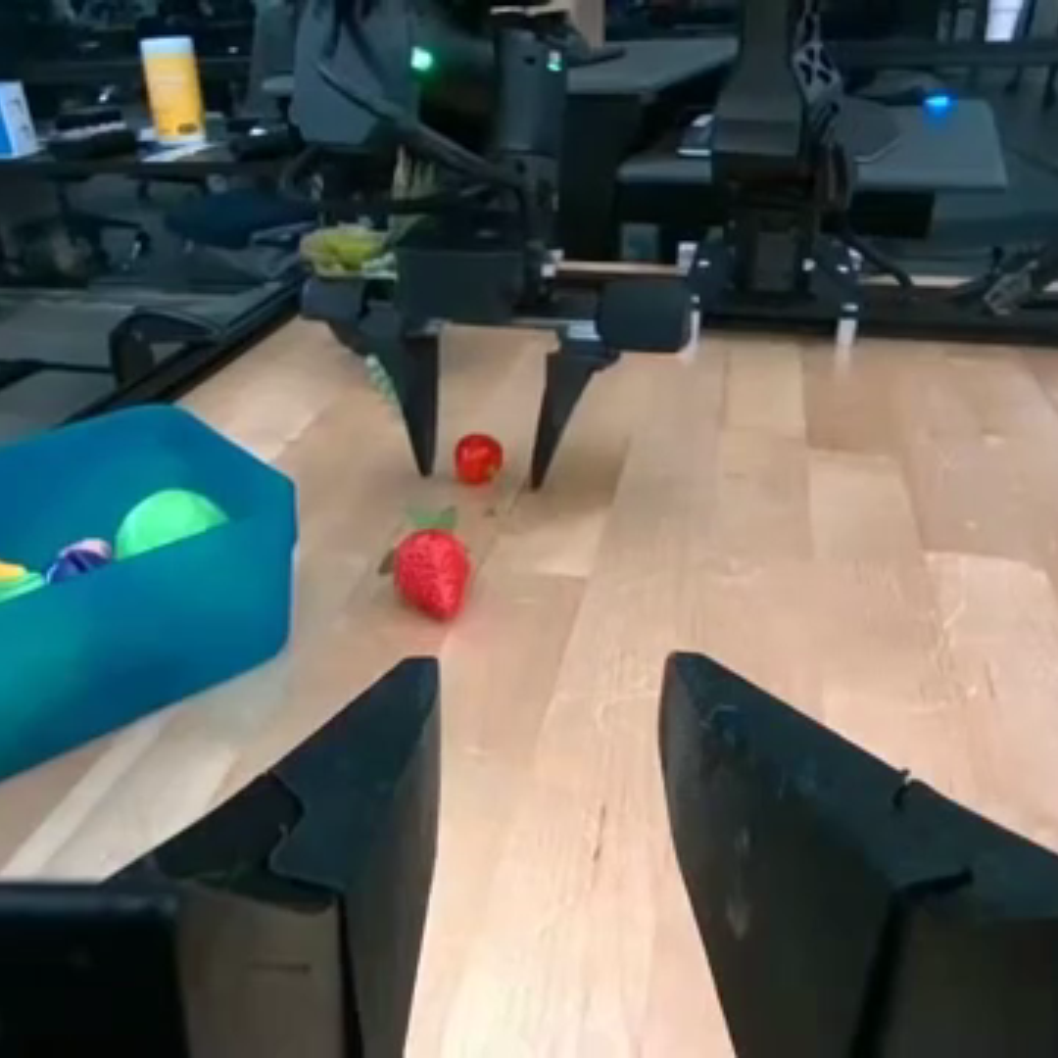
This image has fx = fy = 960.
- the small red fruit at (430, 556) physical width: 2.9 centimeters
